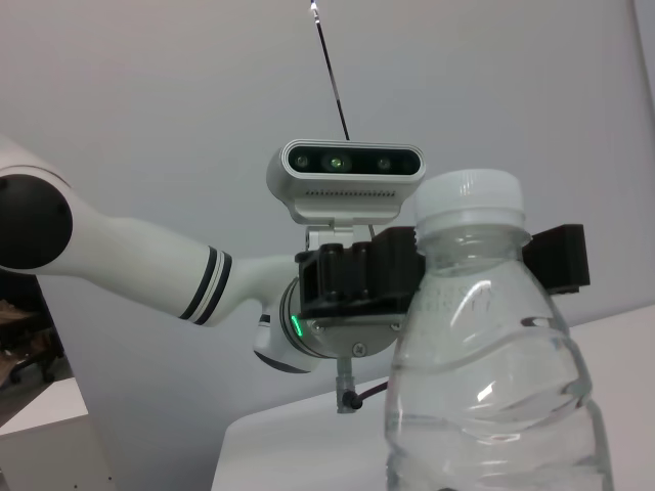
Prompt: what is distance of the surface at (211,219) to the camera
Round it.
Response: About 0.73m

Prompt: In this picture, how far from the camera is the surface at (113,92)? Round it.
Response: About 0.70m

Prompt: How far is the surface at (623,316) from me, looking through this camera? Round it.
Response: About 0.78m

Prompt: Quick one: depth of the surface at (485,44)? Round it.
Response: About 0.72m

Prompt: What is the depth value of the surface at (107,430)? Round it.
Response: About 0.76m

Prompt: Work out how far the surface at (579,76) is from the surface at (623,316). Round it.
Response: About 0.30m

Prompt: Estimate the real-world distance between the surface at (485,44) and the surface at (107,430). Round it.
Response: About 0.64m

